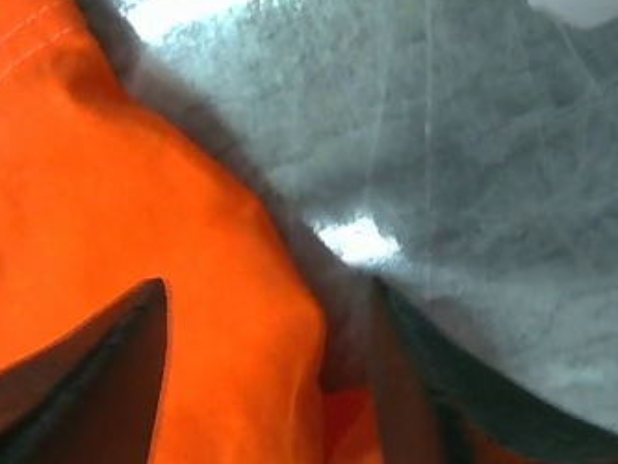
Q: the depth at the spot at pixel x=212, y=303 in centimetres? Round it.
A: 17
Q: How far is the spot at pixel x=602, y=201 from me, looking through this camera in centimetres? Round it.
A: 15
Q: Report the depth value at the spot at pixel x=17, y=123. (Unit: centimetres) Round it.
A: 16
